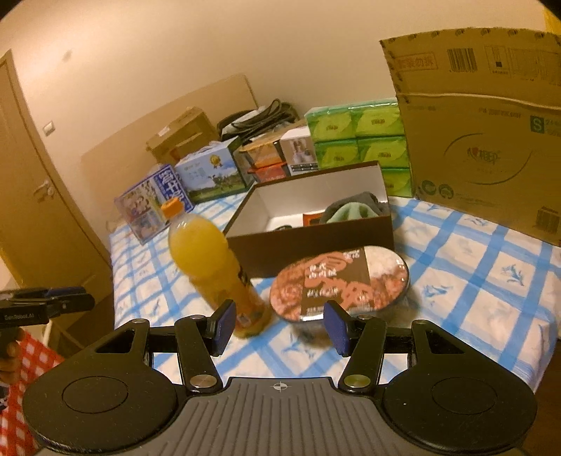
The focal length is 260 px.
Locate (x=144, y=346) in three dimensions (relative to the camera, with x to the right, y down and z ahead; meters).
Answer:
(-0.042, 0.033, 0.070)

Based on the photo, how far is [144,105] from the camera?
1.45m

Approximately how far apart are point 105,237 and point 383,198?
1820 millimetres

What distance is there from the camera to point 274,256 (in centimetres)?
51.9

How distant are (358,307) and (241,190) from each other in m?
0.79

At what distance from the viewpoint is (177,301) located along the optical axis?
2.006 ft

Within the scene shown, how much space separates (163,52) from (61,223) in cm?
141.8

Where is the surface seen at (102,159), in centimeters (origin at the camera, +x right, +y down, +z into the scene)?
(-117.9, -55.2, 139.2)

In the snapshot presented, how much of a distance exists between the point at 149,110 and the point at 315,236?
1.67 metres

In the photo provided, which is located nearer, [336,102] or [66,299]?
[66,299]

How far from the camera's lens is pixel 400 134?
21.25 inches

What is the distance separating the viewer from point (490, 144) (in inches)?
13.55

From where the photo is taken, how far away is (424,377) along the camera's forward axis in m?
0.05

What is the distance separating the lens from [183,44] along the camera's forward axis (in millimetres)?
1410

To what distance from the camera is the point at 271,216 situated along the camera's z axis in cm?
76.4

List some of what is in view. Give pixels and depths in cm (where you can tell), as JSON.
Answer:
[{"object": "pale green cloth", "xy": [347, 212]}, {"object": "sealed noodle bowl", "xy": [342, 286], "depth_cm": 36.7}, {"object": "open brown box", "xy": [309, 246], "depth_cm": 47.7}]

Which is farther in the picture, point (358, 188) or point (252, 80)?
point (252, 80)

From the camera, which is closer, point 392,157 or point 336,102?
point 392,157
